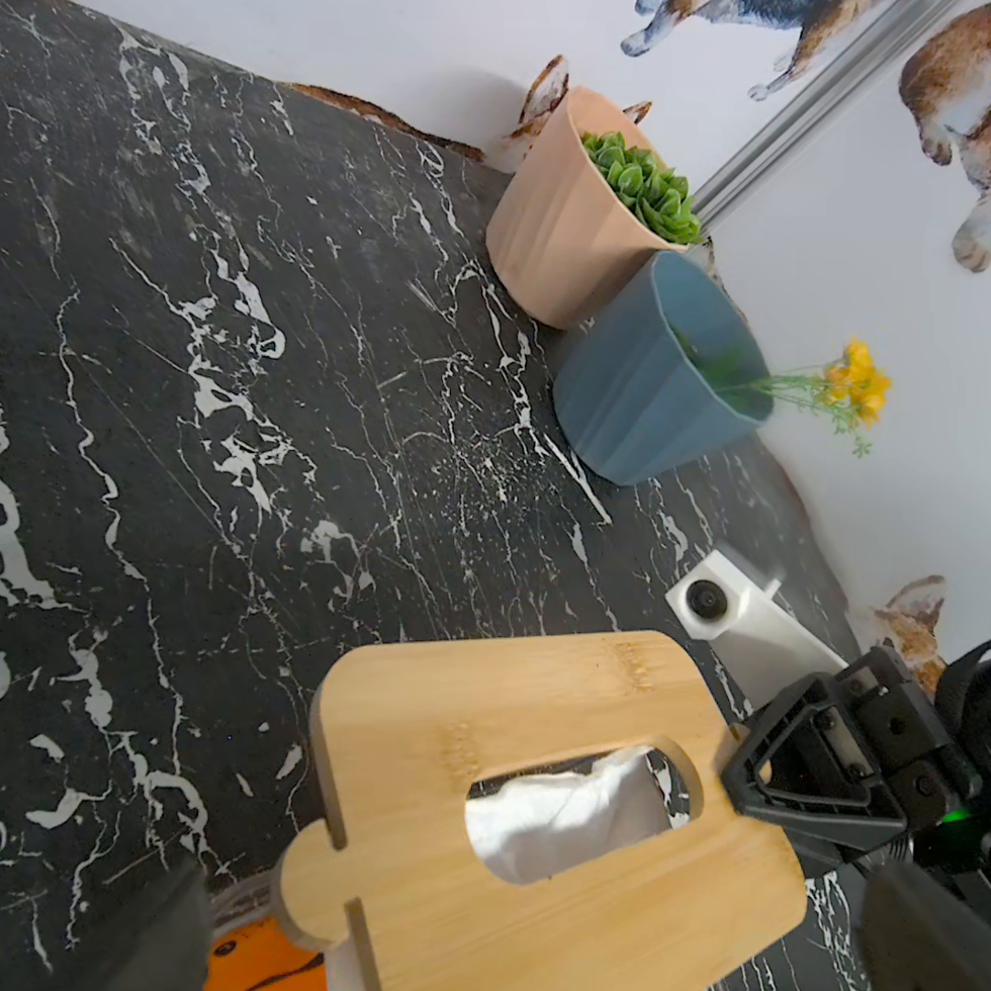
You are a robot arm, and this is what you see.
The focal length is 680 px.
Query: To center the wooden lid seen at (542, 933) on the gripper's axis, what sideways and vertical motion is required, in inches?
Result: Left: 0.1 in / down: 3.2 in.
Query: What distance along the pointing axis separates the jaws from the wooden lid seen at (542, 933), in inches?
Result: 1.9 in.
